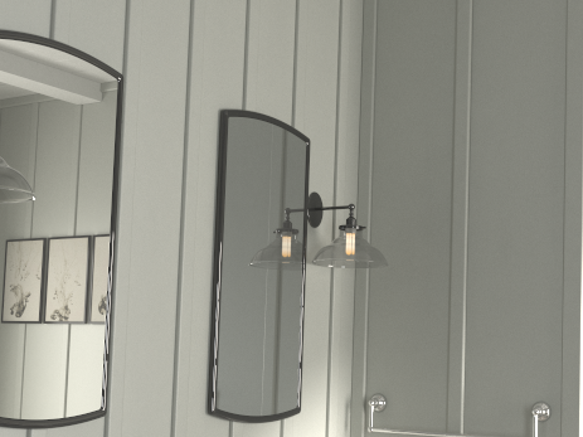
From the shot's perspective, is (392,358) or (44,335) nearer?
(44,335)

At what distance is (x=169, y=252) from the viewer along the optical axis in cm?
288

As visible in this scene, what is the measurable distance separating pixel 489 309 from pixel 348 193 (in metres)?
0.60

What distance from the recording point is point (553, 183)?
3.28 m

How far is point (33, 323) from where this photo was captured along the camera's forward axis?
246 centimetres

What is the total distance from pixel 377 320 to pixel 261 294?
0.54 meters

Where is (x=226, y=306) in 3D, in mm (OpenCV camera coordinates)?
(-179, 241, 3028)

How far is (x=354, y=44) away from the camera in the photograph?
3.68 metres

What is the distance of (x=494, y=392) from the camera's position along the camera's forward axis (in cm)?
329

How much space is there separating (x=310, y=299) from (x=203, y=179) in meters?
0.60

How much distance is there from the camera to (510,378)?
3268 mm

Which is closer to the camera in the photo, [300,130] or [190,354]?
[190,354]

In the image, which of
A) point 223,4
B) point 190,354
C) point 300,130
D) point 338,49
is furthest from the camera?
point 338,49

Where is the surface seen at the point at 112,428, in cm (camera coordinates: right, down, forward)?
(-43, 51, 265)

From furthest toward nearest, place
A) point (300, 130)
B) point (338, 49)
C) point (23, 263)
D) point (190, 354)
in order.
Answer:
1. point (338, 49)
2. point (300, 130)
3. point (190, 354)
4. point (23, 263)

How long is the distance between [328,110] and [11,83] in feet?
4.26

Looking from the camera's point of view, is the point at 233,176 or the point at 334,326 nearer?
the point at 233,176

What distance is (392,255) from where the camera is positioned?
3558 millimetres

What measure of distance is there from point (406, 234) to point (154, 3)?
3.76 ft

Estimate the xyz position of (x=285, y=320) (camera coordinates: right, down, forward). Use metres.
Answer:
(-0.02, 0.30, 3.25)

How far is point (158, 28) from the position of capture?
9.47ft

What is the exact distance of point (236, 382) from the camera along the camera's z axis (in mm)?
3047

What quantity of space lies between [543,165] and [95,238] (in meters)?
1.40
